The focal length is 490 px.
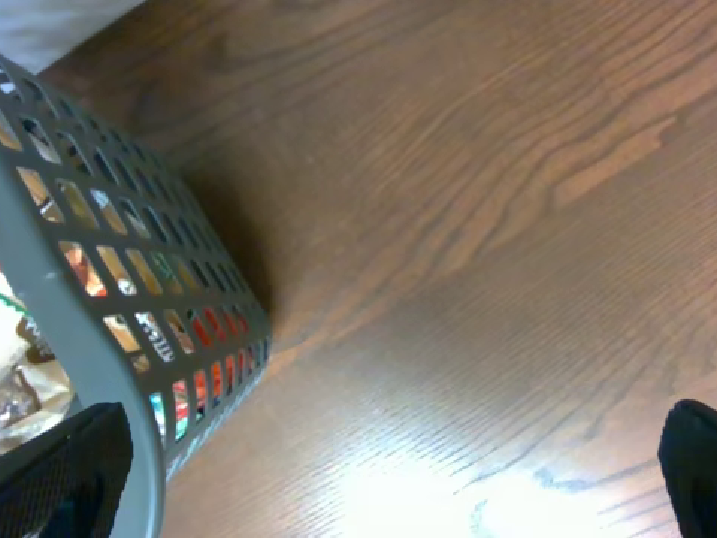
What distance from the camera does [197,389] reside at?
0.783 feet

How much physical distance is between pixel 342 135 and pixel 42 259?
0.301 metres

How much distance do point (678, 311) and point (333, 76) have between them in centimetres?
35.3

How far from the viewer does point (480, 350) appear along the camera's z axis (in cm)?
40.5

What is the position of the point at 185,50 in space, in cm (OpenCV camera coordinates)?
(-15.4, -19.7, 44.7)

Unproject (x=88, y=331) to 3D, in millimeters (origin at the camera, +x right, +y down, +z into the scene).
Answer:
(-83, 19, 156)

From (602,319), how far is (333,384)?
0.235m

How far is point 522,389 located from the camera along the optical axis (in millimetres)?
399

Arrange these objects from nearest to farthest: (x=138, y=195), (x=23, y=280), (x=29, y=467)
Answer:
(x=29, y=467)
(x=23, y=280)
(x=138, y=195)

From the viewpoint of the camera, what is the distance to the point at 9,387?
0.409 m

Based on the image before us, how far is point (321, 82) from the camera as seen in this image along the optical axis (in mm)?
426

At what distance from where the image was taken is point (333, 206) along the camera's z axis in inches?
16.74

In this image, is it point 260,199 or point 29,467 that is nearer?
point 29,467

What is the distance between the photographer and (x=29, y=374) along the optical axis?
400 millimetres

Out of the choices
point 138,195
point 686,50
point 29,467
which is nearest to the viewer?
point 29,467

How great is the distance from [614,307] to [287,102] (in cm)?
33.1

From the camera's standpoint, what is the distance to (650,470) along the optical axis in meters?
0.382

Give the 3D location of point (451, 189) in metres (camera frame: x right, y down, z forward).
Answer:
(0.080, -0.068, 0.407)

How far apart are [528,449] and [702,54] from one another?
0.358 m

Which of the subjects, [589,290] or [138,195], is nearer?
[138,195]

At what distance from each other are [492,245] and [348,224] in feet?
0.407

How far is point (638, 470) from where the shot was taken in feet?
1.259

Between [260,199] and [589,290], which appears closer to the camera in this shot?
[589,290]
